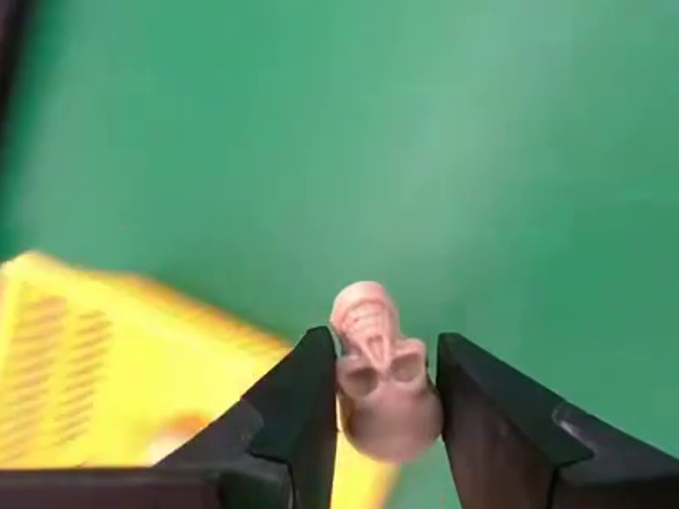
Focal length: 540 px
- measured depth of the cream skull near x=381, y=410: 4 in.
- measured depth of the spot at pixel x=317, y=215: 8 in.
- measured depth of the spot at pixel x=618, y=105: 7 in.
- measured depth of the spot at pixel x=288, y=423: 3 in.
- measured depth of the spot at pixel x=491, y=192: 7 in.
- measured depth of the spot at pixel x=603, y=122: 7 in.
